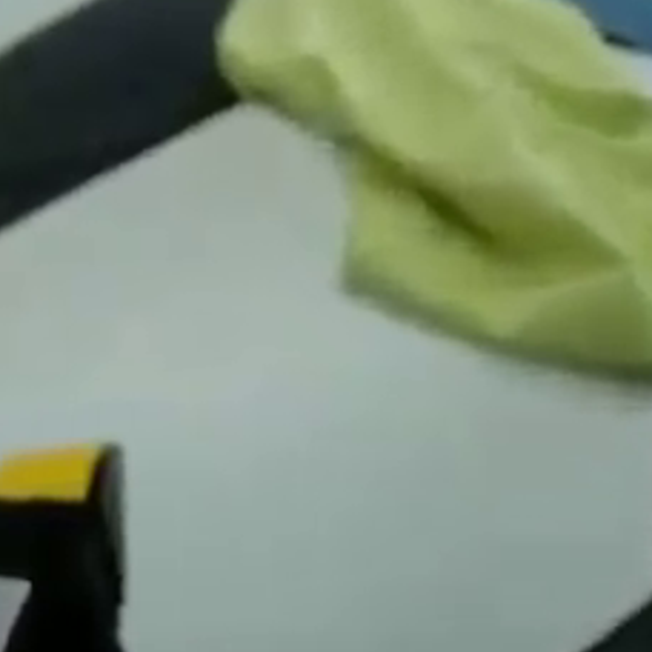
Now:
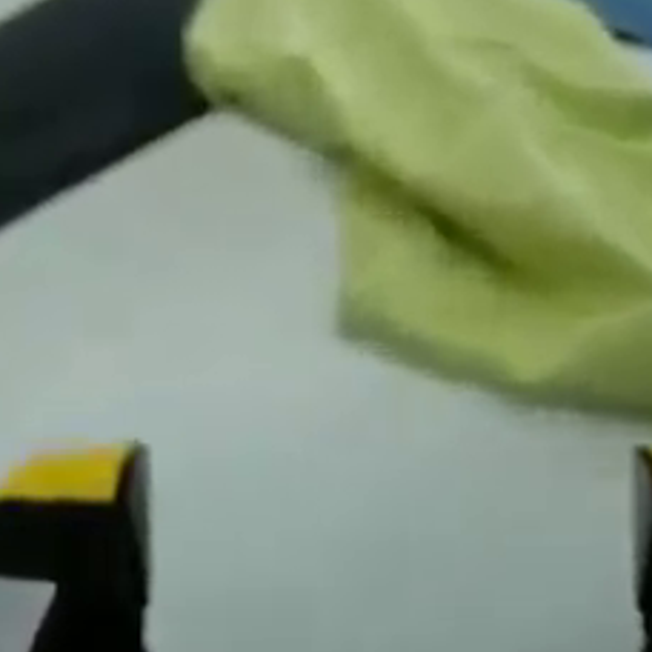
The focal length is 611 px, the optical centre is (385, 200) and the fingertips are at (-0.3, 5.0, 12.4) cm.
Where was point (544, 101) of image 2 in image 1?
[539, 101]
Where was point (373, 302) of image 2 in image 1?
[374, 268]
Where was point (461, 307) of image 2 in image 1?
[451, 275]
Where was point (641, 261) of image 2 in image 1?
[610, 241]
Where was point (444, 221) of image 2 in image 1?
[440, 202]
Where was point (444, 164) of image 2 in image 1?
[442, 153]
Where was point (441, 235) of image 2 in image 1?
[435, 213]
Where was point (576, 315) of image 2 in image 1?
[551, 285]
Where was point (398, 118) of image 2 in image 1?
[404, 112]
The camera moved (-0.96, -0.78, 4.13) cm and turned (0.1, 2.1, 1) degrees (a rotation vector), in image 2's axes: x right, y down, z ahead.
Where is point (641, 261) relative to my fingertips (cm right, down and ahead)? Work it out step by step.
Match in image 1: (610, 241)
Lens distortion: too large to triangulate
Depth by eye ≈ 22.4 cm
Right of the camera ≈ 10.1 cm
Down from the camera ≈ 2.4 cm
Offset = (right, down, depth) − fingertips = (10.1, 2.4, 22.4) − (-0.3, 5.0, 12.4) = (10.4, -2.6, 10.0) cm
Is that point where the fingertips would close? no
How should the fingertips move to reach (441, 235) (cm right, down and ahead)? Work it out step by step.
Match in image 1: (435, 213)
Lens distortion: small
Corrected for the turn = (435, 213) rotated by (-0.1, -2.1, -1) degrees = (413, 213)
Disparity in x = 413 − 441 = -28 px
Pixels from centre = 413 − 385 = 28 px
Depth = (focal length × move right − pixels from centre × move ahead) / disparity = (611 × (-0.96) − 28 × 4.13) / (-28) = (-586.56 − 115.64) / (-28) = -702.2 / (-28) = 25.1 cm
Right of the camera = (x − centre x) × depth / focal length = (441 − 385) × 25.1 / 611 = 2.3 cm
Down from the camera = (y − centre y) × depth / focal length = (235 − 200) × 25.1 / 611 = 1.4 cm
Offset = (right, down, depth) − fingertips = (2.3, 1.4, 25.1) − (-0.3, 5.0, 12.4) = (2.6, -3.6, 12.7) cm
Is that point where the fingertips would close? no
